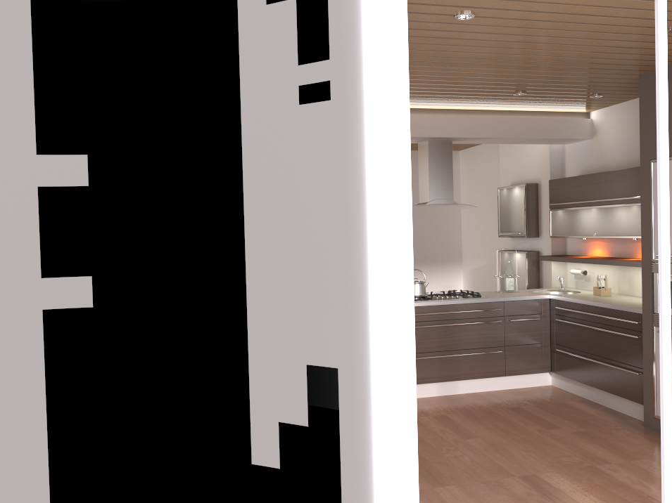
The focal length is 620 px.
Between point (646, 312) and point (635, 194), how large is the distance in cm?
106

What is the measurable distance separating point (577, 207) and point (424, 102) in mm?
1840

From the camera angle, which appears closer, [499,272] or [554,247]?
[554,247]

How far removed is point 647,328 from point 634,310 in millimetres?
222

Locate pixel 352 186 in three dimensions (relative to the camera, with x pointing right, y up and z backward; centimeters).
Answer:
(6, 21, -204)

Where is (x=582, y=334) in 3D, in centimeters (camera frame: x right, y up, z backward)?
(220, -74, -560)

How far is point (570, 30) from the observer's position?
3.60m

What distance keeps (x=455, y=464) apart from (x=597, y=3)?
291cm

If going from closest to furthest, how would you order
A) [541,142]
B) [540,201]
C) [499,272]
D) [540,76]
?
[540,76] < [541,142] < [540,201] < [499,272]

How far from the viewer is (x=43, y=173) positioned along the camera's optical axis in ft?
5.91

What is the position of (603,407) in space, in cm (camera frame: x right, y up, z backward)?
(230, -134, -541)

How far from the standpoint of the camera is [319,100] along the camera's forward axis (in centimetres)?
200

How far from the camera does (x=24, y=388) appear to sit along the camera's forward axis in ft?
5.92

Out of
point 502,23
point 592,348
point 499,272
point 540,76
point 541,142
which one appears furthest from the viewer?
point 499,272

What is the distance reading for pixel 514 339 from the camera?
599 centimetres

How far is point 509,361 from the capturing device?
5979mm

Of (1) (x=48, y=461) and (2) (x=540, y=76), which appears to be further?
(2) (x=540, y=76)

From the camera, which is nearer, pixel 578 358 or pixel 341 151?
pixel 341 151

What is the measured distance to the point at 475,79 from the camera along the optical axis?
472 centimetres

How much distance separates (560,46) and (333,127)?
252 centimetres

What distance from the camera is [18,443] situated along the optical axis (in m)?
1.80

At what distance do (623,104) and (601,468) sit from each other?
340cm

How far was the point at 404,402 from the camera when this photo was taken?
2133 mm
